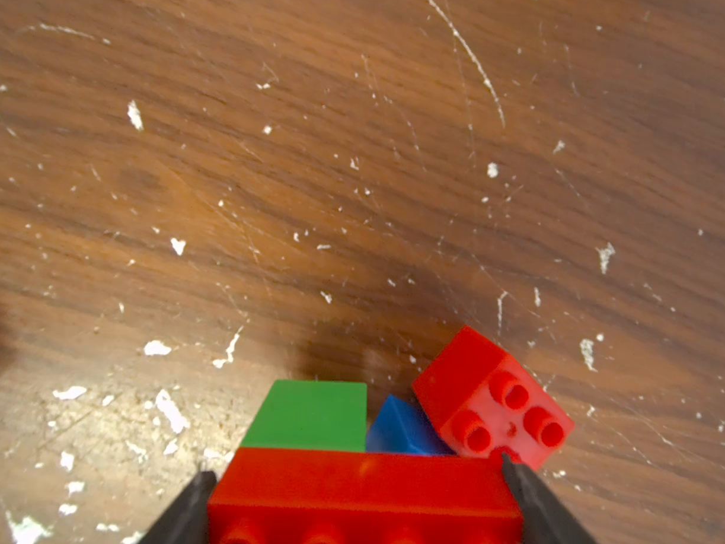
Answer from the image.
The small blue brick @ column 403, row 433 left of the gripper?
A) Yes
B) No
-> B
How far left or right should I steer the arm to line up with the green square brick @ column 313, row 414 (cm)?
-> 1.1 centimetres to the left
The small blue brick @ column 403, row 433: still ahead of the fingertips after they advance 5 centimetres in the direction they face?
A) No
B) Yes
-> A
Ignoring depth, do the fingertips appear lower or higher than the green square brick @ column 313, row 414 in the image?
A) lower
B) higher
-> A
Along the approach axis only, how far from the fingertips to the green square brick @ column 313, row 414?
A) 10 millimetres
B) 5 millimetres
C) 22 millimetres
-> C
